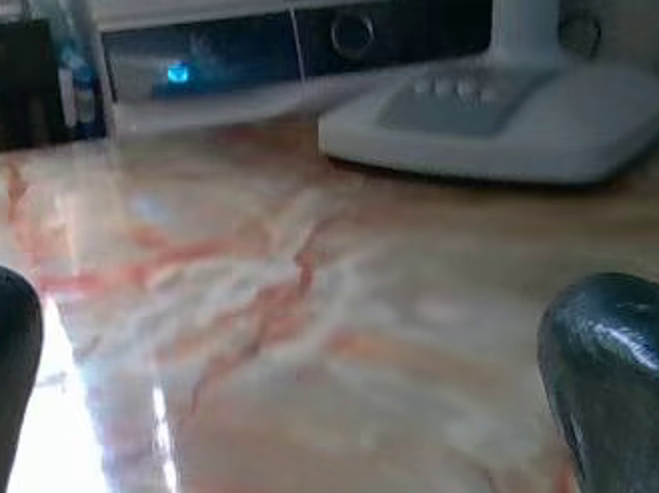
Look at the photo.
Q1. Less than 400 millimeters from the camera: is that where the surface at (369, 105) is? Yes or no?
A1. No.

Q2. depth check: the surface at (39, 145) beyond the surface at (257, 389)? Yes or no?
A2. Yes.

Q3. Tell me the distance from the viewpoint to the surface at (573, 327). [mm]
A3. Roughly 100 millimeters.

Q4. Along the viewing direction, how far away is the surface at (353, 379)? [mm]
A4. Roughly 340 millimeters.

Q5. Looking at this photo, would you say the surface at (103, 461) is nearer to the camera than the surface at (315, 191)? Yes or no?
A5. Yes.

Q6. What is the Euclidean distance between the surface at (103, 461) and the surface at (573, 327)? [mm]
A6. Roughly 233 millimeters.

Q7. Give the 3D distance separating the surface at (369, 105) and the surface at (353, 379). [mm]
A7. Roughly 327 millimeters.

